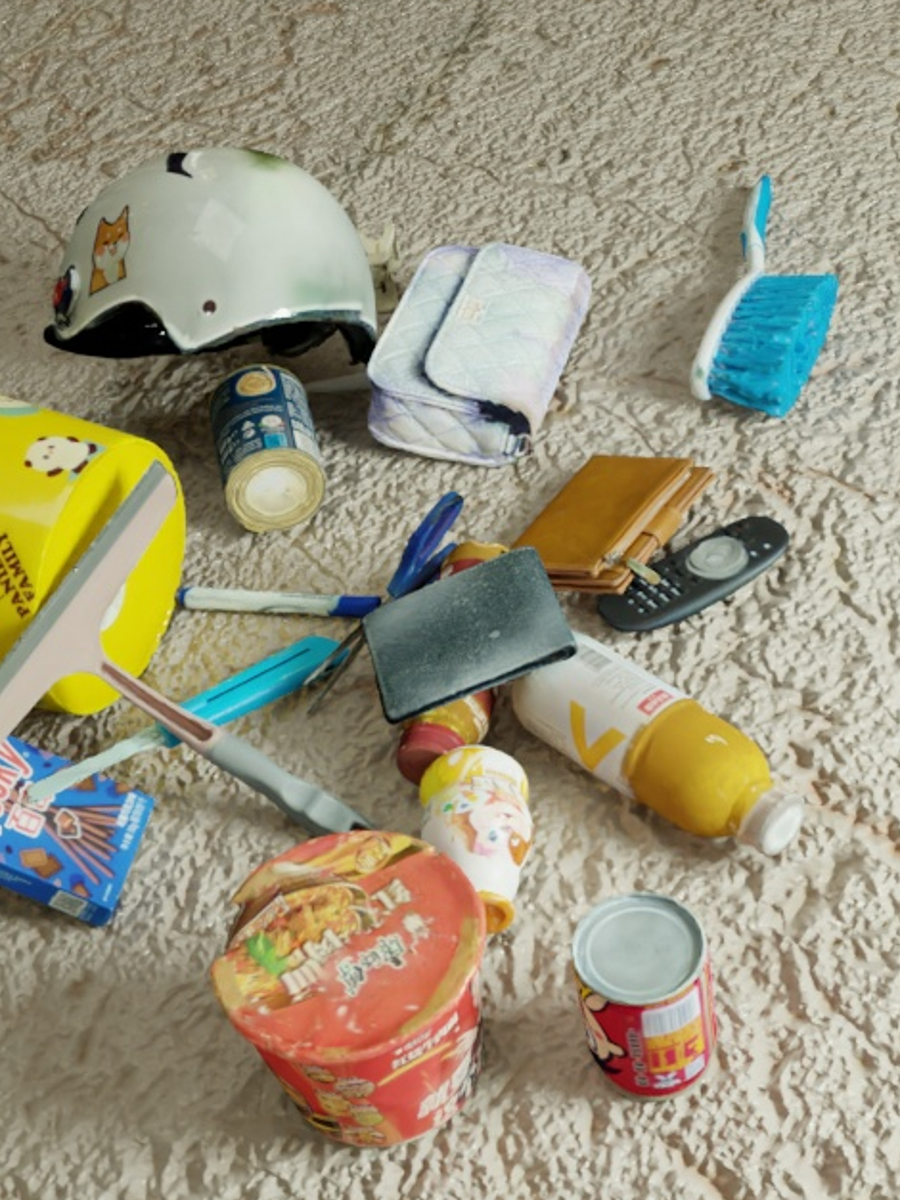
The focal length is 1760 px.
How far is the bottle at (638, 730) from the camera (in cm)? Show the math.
Edges: (527, 673), (796, 837)
Actual span ≈ 18.1 cm
Span in the image = sqrt((796 - 527)^2 + (837 - 673)^2) = 315 px
Distance from the camera = focal length * actual span / span in the image = 1760 * 18.1 / 315 = 101.1 cm
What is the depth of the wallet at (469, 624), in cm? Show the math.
Edges: (374, 672), (558, 600)
Actual span ≈ 11.9 cm
Span in the image = sqrt((558 - 374)^2 + (672 - 600)^2) = 198 px
Distance from the camera = focal length * actual span / span in the image = 1760 * 11.9 / 198 = 105.8 cm
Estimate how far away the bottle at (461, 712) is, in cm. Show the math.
Edges: (480, 542), (417, 783)
Actual span ≈ 15.5 cm
Span in the image = sqrt((480 - 417)^2 + (783 - 542)^2) = 249 px
Distance from the camera = focal length * actual span / span in the image = 1760 * 15.5 / 249 = 109.6 cm
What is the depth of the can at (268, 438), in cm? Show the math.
Edges: (249, 365), (285, 529)
Actual span ≈ 12.3 cm
Span in the image = sqrt((285 - 249)^2 + (529 - 365)^2) = 168 px
Distance from the camera = focal length * actual span / span in the image = 1760 * 12.3 / 168 = 128.9 cm
